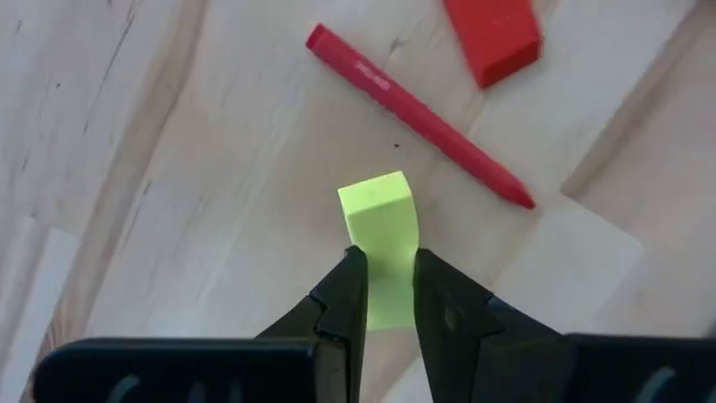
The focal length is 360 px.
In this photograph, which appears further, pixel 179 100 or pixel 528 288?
pixel 528 288

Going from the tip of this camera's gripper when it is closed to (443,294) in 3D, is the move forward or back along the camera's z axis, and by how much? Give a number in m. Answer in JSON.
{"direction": "back", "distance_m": 0.034}

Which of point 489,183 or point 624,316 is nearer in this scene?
point 489,183

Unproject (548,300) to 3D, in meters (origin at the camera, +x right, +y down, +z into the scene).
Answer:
(0.070, 0.036, 0.135)

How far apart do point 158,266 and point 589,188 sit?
5.86 inches

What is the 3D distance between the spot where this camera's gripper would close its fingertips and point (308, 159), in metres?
0.043

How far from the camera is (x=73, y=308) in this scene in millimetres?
125

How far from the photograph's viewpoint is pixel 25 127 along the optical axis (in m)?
0.107

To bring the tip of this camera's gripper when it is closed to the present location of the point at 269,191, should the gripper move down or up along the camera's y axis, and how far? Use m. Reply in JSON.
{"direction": "up", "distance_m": 0.023}

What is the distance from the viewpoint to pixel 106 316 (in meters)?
0.126

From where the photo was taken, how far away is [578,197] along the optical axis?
123 millimetres

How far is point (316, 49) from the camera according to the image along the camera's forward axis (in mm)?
104

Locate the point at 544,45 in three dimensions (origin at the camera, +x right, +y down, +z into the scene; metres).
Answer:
(0.056, -0.048, 0.109)

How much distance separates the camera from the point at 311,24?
10.3 centimetres

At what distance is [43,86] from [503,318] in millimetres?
136

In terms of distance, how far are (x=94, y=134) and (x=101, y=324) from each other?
67 mm

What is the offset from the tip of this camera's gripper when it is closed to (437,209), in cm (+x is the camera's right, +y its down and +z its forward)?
(1.6, -1.7, 1.2)

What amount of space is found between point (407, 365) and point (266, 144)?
97 mm

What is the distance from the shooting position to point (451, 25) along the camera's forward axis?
0.347 ft

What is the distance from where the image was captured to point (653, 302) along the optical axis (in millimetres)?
138

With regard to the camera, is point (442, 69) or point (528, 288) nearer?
point (442, 69)

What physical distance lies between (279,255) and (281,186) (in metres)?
0.024

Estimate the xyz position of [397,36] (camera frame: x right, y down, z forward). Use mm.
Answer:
(11, -49, 106)

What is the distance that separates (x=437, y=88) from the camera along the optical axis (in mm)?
110
